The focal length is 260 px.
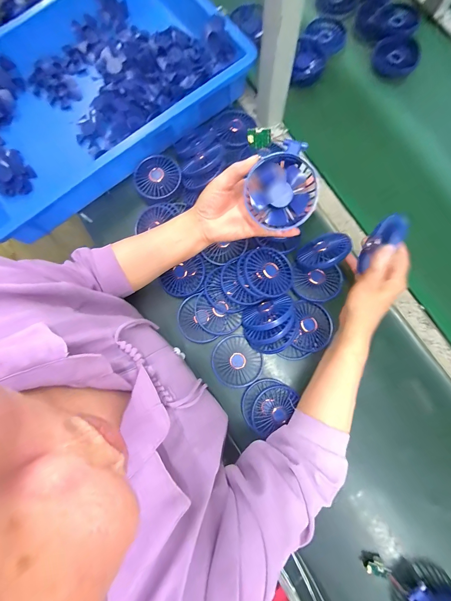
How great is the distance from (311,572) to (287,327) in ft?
1.241

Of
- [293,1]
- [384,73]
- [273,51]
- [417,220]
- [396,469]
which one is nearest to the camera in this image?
[293,1]

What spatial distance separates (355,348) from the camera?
0.341 metres

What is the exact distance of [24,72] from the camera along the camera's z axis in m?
0.538

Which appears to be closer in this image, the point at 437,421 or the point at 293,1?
the point at 293,1

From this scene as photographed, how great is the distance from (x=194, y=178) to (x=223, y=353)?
1.053ft

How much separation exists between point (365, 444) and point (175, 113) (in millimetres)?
669

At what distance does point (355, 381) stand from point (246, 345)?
0.182m

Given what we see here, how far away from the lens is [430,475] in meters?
0.410

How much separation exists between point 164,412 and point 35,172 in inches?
22.92

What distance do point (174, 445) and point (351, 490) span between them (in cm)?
37.5

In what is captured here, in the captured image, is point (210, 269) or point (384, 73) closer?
point (210, 269)

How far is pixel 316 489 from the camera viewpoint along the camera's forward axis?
12.31 inches

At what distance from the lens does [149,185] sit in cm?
48.1

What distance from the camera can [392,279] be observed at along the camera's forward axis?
1.076ft

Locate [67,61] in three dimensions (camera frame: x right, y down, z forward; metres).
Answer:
(-0.339, -0.513, 0.552)

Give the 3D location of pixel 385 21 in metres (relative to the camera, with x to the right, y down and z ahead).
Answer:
(0.328, -0.574, 0.529)

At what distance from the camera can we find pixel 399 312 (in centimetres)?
44.0

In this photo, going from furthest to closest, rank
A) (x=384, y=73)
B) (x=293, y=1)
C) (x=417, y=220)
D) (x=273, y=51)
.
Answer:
(x=417, y=220)
(x=384, y=73)
(x=273, y=51)
(x=293, y=1)

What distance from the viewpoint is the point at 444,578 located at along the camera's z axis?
381mm

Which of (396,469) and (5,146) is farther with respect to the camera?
(5,146)

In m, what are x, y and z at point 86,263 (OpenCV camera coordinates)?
(-0.200, -0.053, 0.369)

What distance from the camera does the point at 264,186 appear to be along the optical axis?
332 mm
